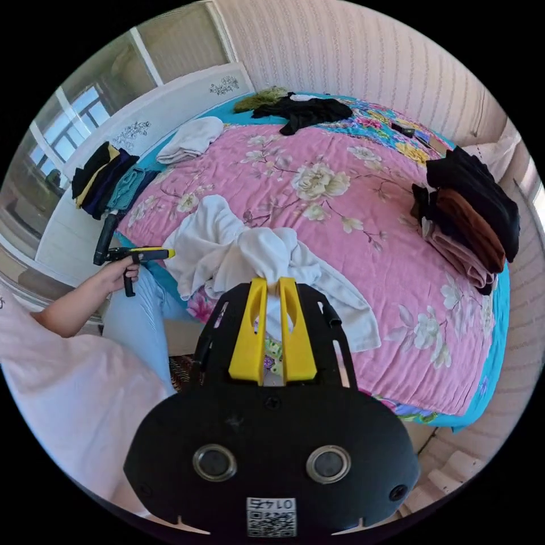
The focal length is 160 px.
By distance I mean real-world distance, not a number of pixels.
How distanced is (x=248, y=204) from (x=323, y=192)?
26.0 cm

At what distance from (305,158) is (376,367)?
2.540 ft

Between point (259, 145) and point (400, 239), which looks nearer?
point (400, 239)

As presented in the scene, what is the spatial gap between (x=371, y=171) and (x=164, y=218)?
88.5cm

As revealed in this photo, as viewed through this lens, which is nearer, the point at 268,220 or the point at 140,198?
the point at 268,220

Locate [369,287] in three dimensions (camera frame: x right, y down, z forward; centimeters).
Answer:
(24.6, 2.0, 35.3)

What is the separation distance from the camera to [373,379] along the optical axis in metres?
0.289

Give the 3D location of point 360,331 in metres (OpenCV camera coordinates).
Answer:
(0.202, 0.117, 0.316)

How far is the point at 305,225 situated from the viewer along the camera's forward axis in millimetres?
439

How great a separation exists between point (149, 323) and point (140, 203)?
2.254 ft

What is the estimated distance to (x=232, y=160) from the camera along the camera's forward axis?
2.036ft

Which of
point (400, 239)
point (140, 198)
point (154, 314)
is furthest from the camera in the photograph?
point (140, 198)

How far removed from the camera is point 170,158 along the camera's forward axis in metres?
0.684

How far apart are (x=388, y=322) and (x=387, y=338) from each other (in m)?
0.040

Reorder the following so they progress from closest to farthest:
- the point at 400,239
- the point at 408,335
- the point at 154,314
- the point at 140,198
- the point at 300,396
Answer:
1. the point at 300,396
2. the point at 408,335
3. the point at 400,239
4. the point at 154,314
5. the point at 140,198

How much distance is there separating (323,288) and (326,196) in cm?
31.3

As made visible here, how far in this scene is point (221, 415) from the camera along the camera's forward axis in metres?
0.040

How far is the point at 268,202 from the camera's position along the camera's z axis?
1.638 ft

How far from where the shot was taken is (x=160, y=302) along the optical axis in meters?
0.593

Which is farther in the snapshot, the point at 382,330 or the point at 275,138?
the point at 275,138

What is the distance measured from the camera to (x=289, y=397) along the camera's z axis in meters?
0.046

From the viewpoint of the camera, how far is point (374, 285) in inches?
13.87

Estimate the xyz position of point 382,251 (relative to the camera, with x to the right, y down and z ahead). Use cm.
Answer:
(31.2, -7.9, 37.8)
